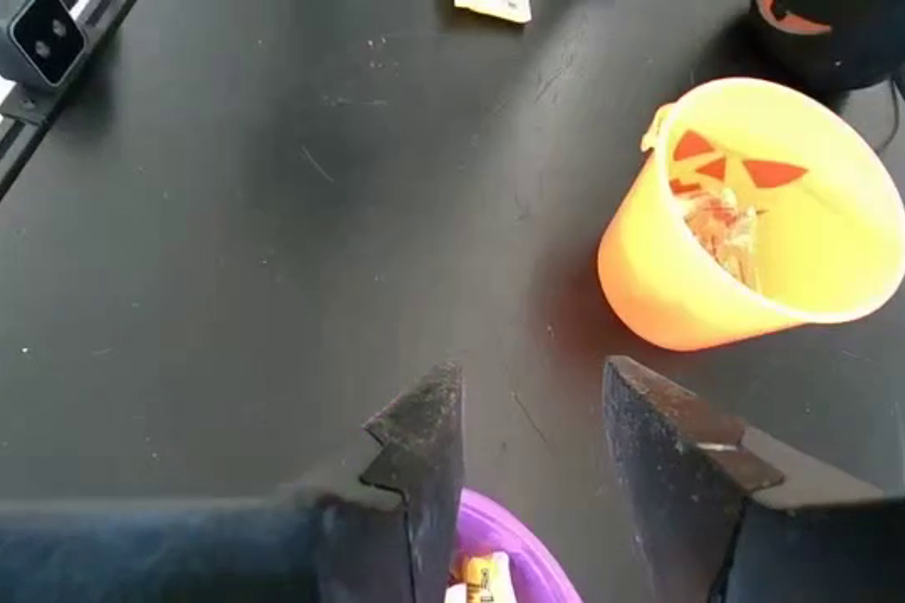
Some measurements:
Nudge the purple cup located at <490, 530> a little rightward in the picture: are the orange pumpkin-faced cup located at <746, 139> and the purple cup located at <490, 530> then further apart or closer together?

closer together

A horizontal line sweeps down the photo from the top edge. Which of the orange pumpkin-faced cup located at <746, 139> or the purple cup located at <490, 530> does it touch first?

the orange pumpkin-faced cup

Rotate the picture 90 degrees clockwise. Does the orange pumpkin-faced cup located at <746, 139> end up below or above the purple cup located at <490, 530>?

below

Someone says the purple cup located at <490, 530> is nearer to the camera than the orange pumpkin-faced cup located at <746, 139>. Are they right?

yes

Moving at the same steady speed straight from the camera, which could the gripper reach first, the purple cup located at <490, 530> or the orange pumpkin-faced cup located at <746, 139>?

the purple cup

